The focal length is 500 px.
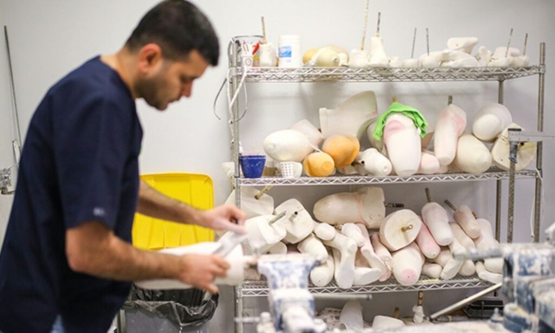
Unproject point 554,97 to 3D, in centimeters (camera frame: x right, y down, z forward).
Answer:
(163, -41, 296)

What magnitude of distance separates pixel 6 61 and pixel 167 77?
1.89 m

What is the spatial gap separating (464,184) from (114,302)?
2.24 m

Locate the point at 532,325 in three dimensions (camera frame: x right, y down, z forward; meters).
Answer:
(0.64, 0.40, 1.26)

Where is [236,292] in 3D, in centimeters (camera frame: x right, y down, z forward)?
(-21, 63, 255)

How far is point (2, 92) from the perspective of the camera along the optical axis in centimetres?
263

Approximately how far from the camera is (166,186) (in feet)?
8.92

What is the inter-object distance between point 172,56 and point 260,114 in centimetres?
159

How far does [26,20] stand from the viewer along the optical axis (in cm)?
268

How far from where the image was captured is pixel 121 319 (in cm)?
254

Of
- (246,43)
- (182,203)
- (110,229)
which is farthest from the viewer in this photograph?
(246,43)

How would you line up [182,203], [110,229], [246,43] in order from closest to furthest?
[110,229]
[182,203]
[246,43]

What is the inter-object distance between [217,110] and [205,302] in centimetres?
103

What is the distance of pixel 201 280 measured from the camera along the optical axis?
3.90 ft

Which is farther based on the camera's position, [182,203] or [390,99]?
[390,99]

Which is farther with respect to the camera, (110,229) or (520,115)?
(520,115)

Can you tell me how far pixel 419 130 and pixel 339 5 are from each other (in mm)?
857

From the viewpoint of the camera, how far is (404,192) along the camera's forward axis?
9.57 ft

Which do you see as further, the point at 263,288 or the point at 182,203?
the point at 263,288

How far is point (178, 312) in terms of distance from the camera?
241 cm

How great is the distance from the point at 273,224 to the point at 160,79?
1353mm

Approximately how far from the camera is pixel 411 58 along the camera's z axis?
112 inches

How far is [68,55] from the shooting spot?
2721 millimetres
